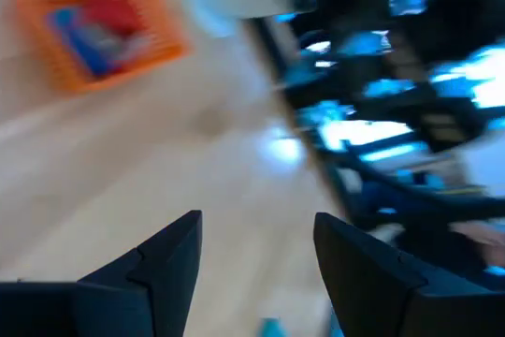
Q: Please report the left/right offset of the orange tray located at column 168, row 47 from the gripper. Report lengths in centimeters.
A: Roughly 8.5 centimeters left.
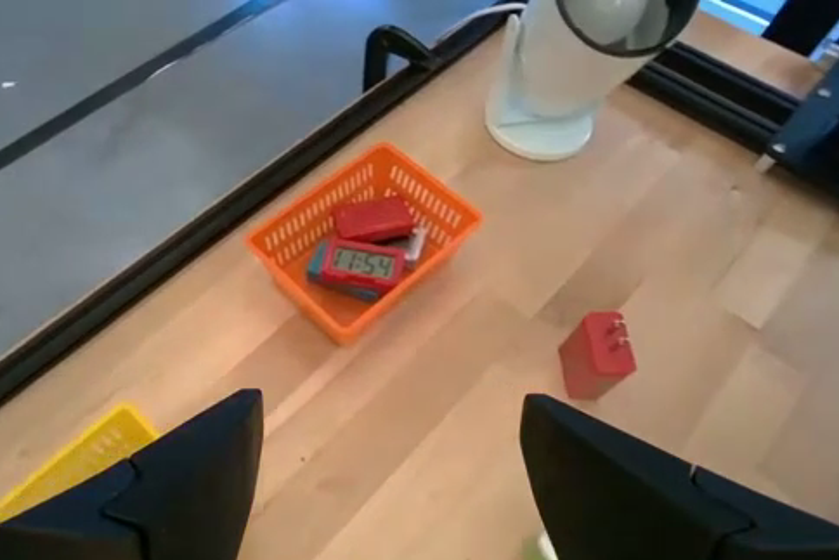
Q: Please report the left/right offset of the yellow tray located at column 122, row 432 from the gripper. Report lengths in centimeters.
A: Roughly 15.1 centimeters left.
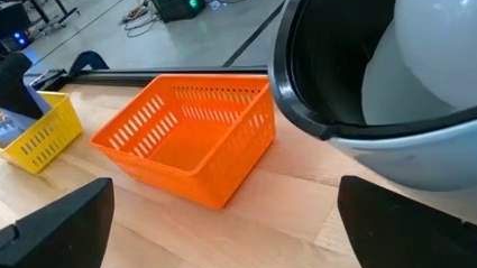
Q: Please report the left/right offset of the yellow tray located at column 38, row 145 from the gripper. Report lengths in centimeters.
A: Roughly 20.8 centimeters left.
